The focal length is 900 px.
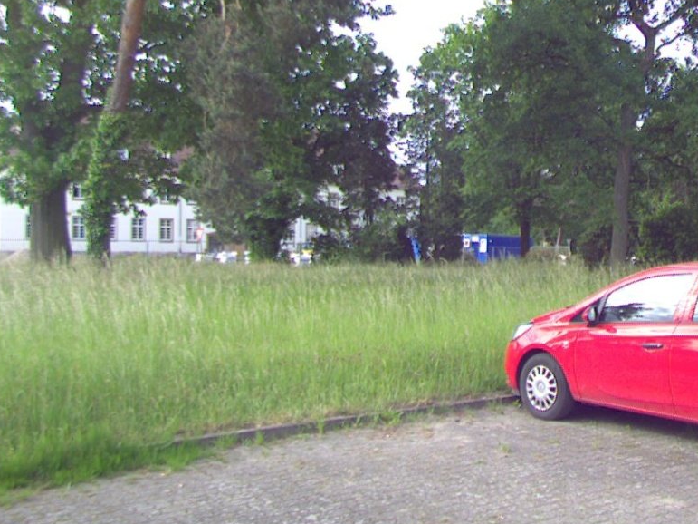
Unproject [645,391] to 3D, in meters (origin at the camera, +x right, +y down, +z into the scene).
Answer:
(2.43, 1.02, 7.09)

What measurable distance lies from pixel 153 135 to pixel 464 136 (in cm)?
2242

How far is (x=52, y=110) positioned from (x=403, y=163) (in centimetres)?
2895

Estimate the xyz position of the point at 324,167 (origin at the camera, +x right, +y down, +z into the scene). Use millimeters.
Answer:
(-1356, -5667, 56563)

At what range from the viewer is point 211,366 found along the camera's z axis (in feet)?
27.9

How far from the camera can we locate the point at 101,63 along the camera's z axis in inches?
1049

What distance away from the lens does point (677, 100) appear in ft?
93.9

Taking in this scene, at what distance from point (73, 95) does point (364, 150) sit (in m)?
29.5

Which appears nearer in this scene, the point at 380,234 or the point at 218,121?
the point at 218,121

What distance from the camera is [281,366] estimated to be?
8573 mm

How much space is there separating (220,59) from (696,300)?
17563mm

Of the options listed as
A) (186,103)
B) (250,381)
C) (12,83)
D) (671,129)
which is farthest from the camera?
(671,129)

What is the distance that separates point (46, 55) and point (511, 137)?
48.8 feet

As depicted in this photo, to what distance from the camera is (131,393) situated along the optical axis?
7557mm

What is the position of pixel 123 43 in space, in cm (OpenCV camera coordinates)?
(-589, -561, 2514)

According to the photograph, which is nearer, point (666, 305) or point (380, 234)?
point (666, 305)

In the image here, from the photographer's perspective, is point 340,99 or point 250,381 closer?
point 250,381

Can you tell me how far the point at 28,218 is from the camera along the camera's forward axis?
29.6m

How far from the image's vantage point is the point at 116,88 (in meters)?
25.5

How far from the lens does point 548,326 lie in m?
8.07

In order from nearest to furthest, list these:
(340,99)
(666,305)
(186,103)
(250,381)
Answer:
(666,305) < (250,381) < (186,103) < (340,99)

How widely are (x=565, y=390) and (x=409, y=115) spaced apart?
47416mm

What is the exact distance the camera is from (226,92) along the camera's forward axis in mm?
22196
